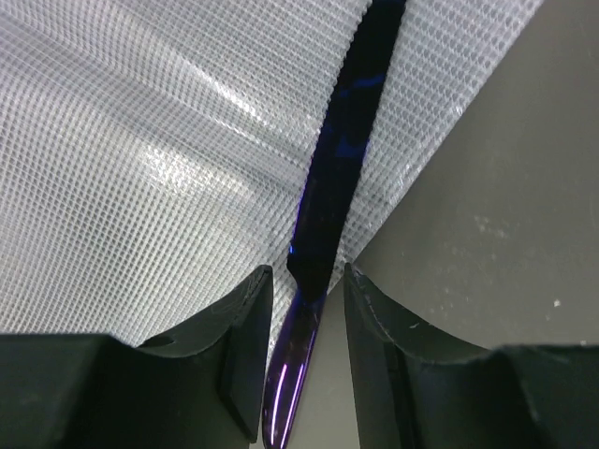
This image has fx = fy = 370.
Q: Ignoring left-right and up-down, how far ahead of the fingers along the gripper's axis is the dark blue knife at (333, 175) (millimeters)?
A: 22
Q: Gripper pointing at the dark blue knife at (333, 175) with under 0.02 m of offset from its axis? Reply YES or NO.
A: NO
